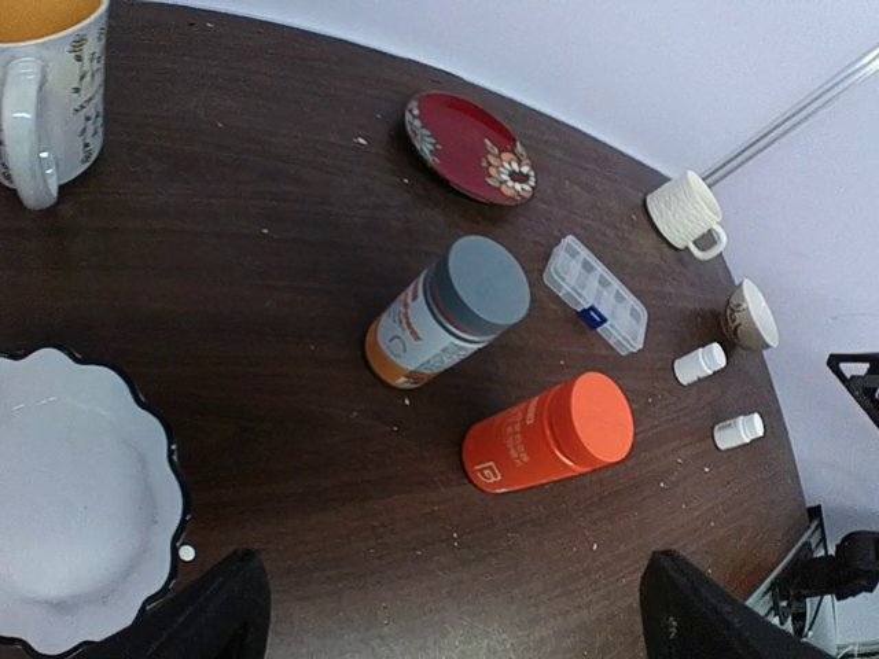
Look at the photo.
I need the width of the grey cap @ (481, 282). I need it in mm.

49 millimetres

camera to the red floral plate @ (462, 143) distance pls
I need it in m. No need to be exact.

0.45 metres

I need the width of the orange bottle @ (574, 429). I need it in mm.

48 millimetres

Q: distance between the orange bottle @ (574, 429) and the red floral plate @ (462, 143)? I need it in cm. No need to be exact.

34 centimetres

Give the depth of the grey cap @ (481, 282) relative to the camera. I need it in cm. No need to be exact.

23 centimetres

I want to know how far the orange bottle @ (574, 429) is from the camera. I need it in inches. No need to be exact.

9 inches

